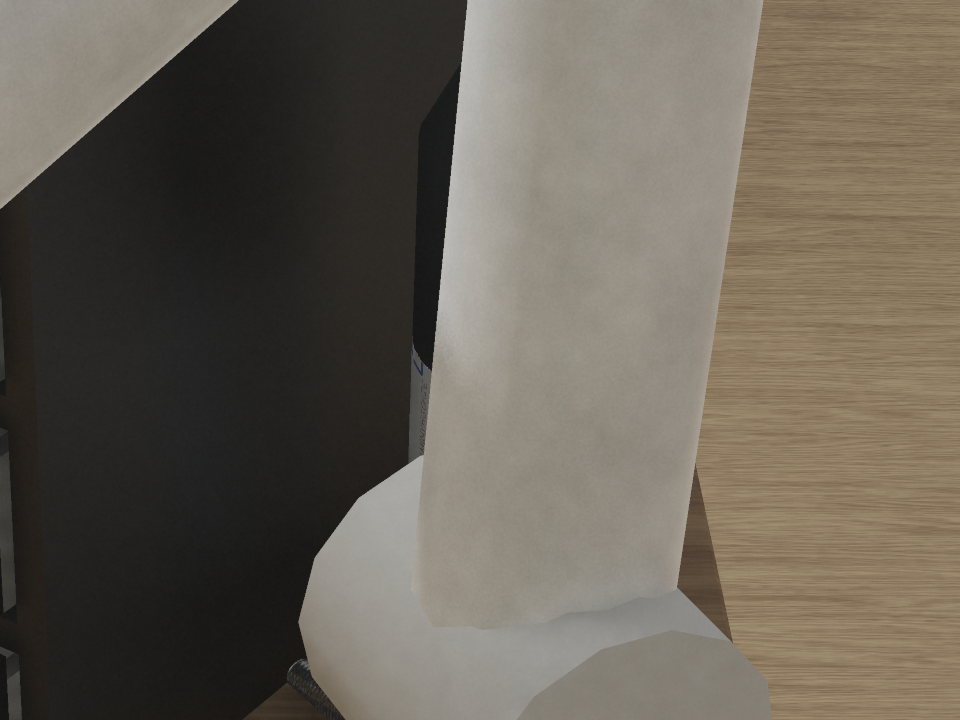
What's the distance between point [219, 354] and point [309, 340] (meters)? ~0.056 meters
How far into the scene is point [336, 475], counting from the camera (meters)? ~1.087 meters
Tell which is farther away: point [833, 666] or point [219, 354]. point [833, 666]
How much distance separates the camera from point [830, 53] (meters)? ~3.413 meters
